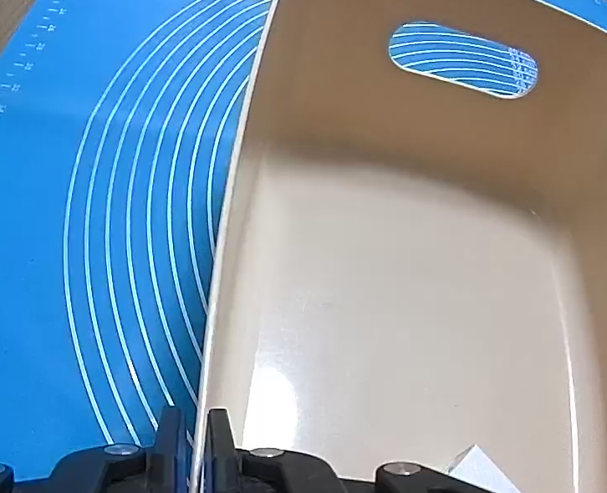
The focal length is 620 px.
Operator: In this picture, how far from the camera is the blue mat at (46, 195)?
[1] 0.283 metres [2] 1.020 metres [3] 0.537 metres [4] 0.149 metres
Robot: [1] 0.283 metres
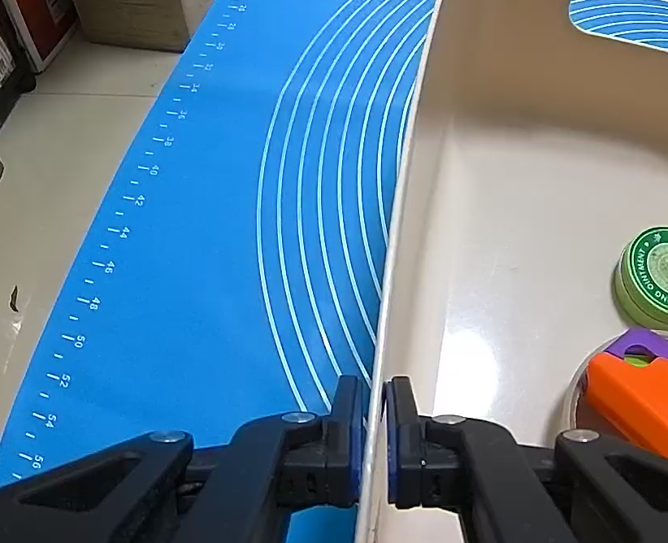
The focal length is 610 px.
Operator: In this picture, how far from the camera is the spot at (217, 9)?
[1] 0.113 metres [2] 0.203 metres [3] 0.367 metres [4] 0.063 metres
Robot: [3] 0.367 metres
